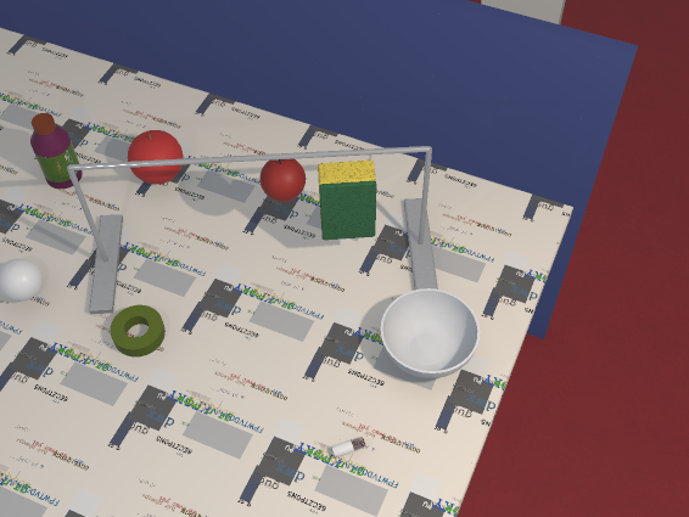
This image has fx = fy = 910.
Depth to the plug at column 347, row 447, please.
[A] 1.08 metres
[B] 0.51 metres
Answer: A
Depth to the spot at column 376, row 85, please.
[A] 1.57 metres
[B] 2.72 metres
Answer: A
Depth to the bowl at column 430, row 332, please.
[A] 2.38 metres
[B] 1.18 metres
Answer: B
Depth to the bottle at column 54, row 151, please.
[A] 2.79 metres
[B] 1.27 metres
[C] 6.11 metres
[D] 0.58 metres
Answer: B
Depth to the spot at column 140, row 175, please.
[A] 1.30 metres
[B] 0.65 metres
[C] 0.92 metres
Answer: A
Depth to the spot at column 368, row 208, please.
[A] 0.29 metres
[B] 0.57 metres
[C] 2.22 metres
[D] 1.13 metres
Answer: D
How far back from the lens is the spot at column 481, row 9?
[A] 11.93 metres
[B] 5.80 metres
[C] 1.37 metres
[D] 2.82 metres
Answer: C
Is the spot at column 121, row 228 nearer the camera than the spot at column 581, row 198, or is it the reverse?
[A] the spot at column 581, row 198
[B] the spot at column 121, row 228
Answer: B
